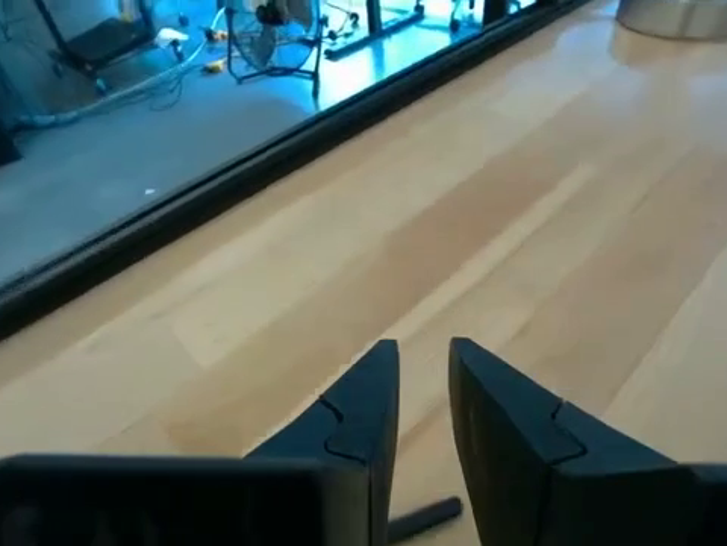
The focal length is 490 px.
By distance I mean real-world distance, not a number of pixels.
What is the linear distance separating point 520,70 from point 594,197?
0.626ft

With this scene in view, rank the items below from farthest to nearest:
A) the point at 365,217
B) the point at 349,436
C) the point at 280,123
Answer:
the point at 280,123, the point at 365,217, the point at 349,436

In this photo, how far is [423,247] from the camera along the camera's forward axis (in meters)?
0.28

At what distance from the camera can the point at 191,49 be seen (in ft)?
10.31

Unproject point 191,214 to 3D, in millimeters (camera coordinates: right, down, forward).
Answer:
(-110, -37, 315)

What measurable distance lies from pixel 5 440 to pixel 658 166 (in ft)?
1.29

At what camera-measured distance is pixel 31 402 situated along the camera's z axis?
23.0 cm

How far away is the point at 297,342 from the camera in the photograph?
244 millimetres

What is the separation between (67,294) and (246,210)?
11.7 cm

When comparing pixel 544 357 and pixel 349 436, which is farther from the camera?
pixel 544 357

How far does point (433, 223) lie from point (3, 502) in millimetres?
278

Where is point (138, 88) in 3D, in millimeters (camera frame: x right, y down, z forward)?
(-1282, -1048, 2805)

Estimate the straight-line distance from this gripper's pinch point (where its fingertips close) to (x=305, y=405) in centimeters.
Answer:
12.1

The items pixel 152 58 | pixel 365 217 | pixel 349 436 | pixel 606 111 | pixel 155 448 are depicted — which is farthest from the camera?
pixel 152 58

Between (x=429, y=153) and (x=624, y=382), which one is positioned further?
(x=429, y=153)

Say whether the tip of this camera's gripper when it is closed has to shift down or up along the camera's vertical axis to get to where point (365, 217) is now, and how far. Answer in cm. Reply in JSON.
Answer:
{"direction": "up", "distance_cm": 5.5}

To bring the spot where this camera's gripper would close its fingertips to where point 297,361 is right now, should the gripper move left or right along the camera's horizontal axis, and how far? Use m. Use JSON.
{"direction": "left", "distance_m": 0.043}

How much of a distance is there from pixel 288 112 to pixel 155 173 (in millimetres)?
704

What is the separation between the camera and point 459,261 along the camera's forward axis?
0.28m

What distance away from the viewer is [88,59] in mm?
2771

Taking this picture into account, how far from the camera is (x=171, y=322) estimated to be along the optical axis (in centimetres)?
26.0

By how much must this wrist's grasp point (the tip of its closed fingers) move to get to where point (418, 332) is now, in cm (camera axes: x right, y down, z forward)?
(1.6, 0.9, 13.2)

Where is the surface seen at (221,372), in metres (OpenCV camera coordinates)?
(-0.068, 0.047, 0.234)

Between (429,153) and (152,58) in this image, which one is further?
(152,58)

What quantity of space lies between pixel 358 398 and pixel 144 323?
21.9cm

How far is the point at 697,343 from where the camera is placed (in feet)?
0.73

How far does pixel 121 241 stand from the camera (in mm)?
294
